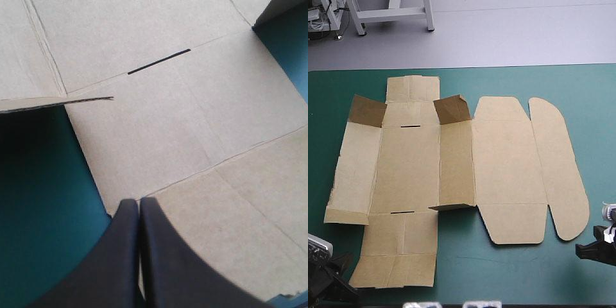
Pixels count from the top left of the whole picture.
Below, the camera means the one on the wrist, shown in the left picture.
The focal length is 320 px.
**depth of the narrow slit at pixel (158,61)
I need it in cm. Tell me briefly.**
Estimated at 26.7 centimetres.

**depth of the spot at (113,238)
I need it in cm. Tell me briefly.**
Estimated at 8.8 centimetres.

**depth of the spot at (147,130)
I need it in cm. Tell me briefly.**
Estimated at 24.6 centimetres.

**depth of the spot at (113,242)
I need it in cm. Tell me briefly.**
Estimated at 8.6 centimetres.

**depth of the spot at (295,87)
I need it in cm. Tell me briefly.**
Estimated at 26.9 centimetres.

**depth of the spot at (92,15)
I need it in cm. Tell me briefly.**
Estimated at 27.7 centimetres.

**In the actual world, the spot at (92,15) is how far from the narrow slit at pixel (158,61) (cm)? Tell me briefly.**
Roughly 7.5 centimetres in a straight line.

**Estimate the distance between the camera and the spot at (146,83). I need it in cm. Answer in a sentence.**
The depth is 25.9 centimetres.

